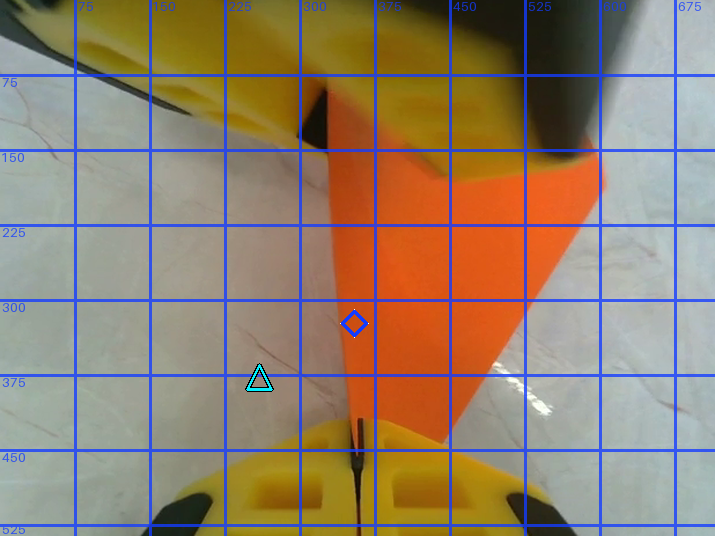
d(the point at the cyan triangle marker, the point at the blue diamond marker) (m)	0.028
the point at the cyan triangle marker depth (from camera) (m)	0.112
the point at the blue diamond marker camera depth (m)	0.120
